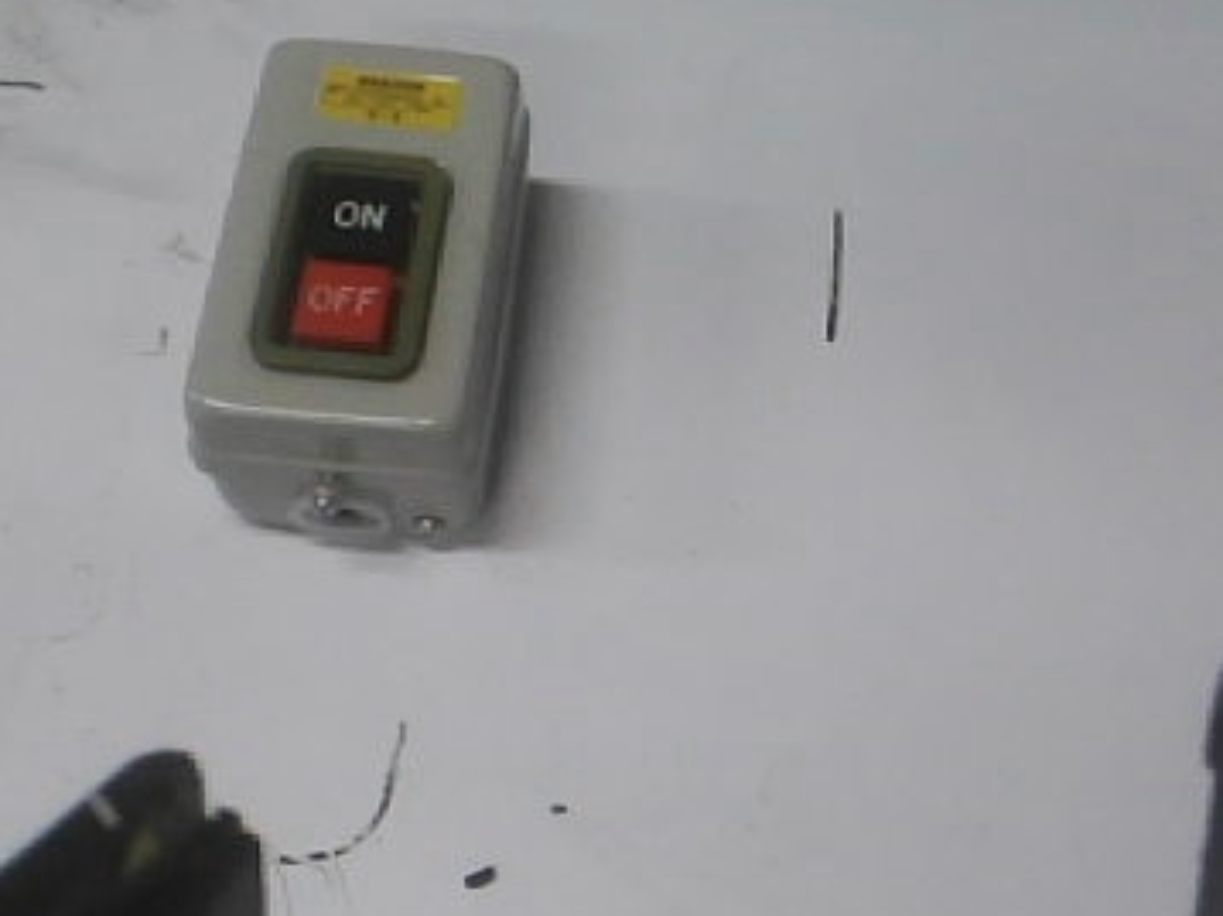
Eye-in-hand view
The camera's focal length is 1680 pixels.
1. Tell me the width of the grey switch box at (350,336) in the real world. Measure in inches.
The grey switch box at (350,336): about 2.3 in.
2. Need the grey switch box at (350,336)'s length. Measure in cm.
Somewhere around 10.5 cm.
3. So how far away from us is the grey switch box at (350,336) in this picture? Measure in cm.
Looks like 32.6 cm.
